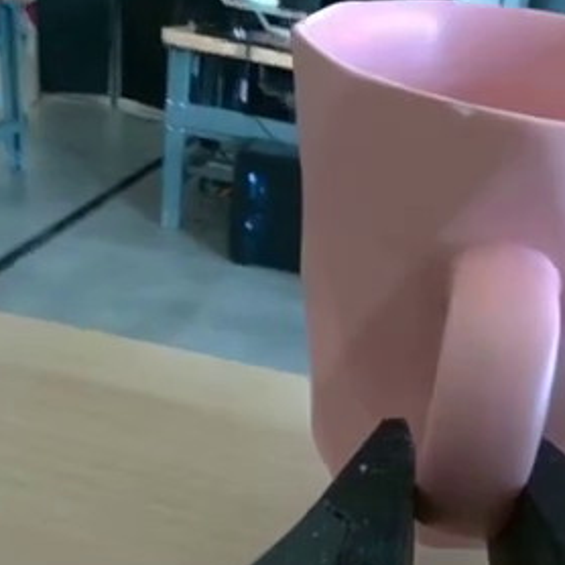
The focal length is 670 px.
Input: Length of the pink handle? (Unit: centimeters) Round it.
Output: 4 cm
Input: How far does the pink handle lie from the point of view of this shot? (Unit: centimeters) Round it.
Output: 8 cm
Input: Tell me if the pink handle would slide into a 3 cm opening without touching the sides.
Output: yes
Input: What is the distance between the camera and the pink mug? (Unit: centimeters) Round it.
Output: 9 cm
Input: Not the pixel distance, the real one: how far is the pink handle at (486, 413) from the pink mug at (549, 155)? (Unit: centimeters) Round it.
Output: 3 cm
